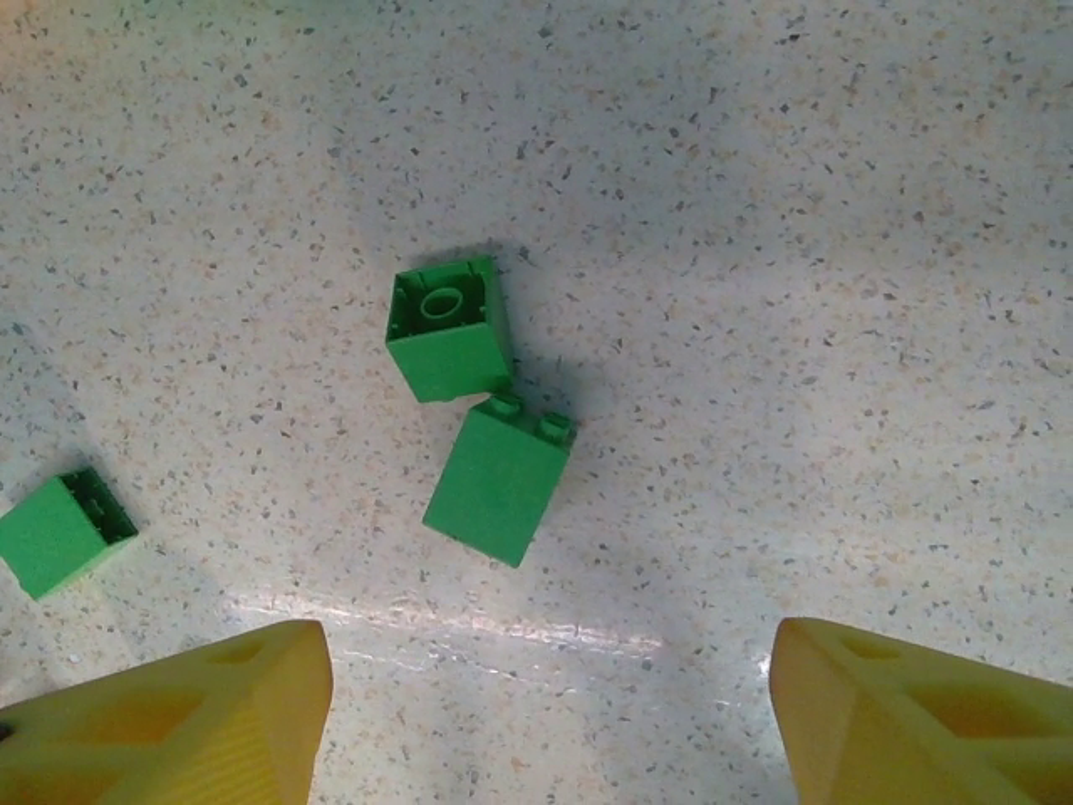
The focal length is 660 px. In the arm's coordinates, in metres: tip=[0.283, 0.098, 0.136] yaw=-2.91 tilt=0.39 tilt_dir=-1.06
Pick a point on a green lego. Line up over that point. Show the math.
Green lego: at (508, 457)
Where the gripper would land: (591, 481)
Error right in the picture ~ -0.022 m
Error up in the picture ~ 0.013 m
Picture right, in the arm's axes = (cos(yaw), sin(yaw)) = (cos(-2.91), sin(-2.91)) = (-0.973, -0.230)
Picture up, in the arm's axes = (-sin(yaw), cos(yaw)) = (0.230, -0.973)
Move = error right * picture right + error up * picture up = -0.022 * (-0.973, -0.230) + 0.013 * (0.230, -0.973) = (0.024, -0.008) m
Goal = tip + move = (0.283, 0.098) + (0.024, -0.008) = (0.307, 0.090) m
Length of the move = sqrt(0.024**2 + (-0.008)**2) = 0.025 m
Lined up before the move (within 0.02 m)? 0.025 >= 0.02, so no
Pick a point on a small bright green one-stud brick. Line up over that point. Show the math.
Small bright green one-stud brick: at (69, 524)
Where the gripper would land: (591, 481)
Error right in the picture ~ -0.182 m
Error up in the picture ~ -0.015 m
Picture right, in the arm's axes = (cos(yaw), sin(yaw)) = (cos(-2.91), sin(-2.91)) = (-0.973, -0.230)
Picture up, in the arm's axes = (-sin(yaw), cos(yaw)) = (0.230, -0.973)
Move = error right * picture right + error up * picture up = -0.182 * (-0.973, -0.230) + (-0.015) * (0.230, -0.973) = (0.174, 0.056) m
Goal = tip + move = (0.283, 0.098) + (0.174, 0.056) = (0.457, 0.154) m
Length of the move = sqrt(0.174**2 + 0.056**2) = 0.183 m
Lined up before the move (within 0.02 m)? 0.183 >= 0.02, so no
